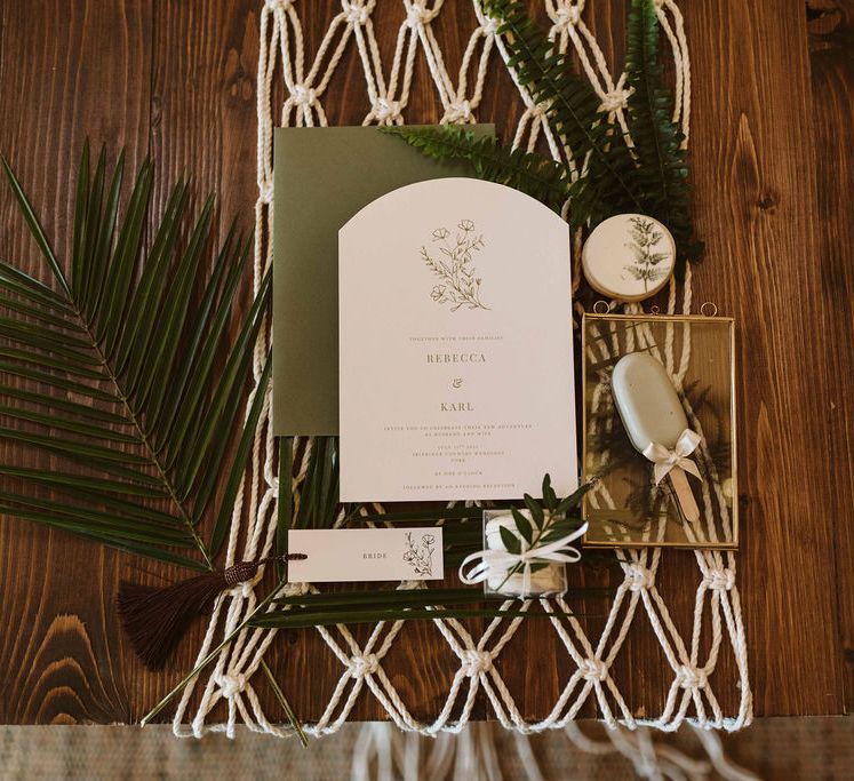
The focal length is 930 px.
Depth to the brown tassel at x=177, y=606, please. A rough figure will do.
The brown tassel at x=177, y=606 appears at a camera distance of 53 cm.
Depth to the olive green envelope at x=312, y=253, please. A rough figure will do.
The olive green envelope at x=312, y=253 appears at a camera distance of 56 cm.
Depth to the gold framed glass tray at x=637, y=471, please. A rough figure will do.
The gold framed glass tray at x=637, y=471 appears at a camera distance of 54 cm.
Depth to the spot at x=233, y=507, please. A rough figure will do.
The spot at x=233, y=507 appears at a camera distance of 55 cm.
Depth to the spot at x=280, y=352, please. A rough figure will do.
The spot at x=280, y=352 appears at a camera distance of 55 cm.
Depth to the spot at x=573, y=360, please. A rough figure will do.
The spot at x=573, y=360 appears at a camera distance of 55 cm.
